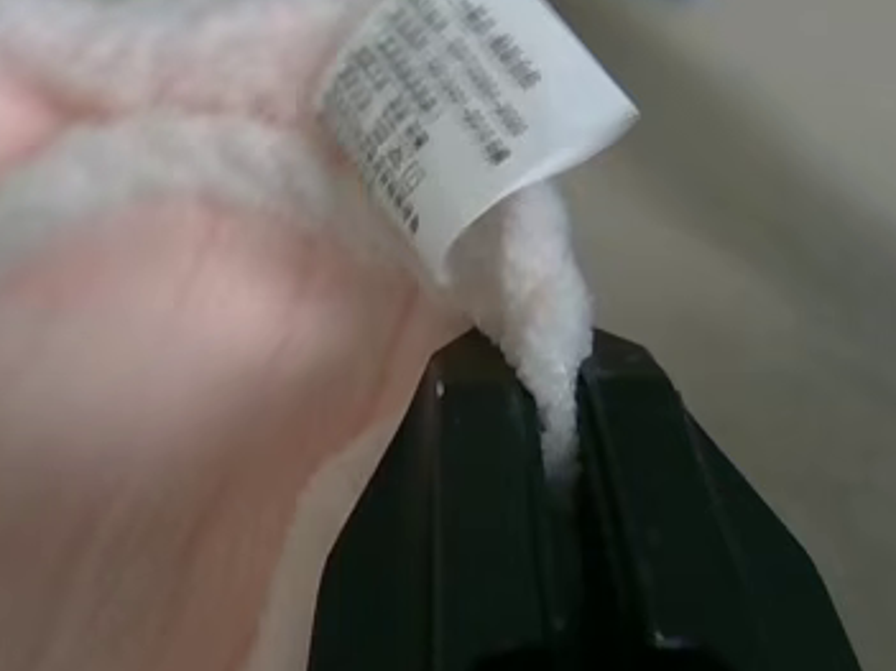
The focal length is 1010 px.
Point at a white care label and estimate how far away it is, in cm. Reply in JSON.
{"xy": [468, 98], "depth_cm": 8.9}
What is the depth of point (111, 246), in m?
0.113
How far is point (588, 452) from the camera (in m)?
0.070
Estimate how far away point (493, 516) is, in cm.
6.5
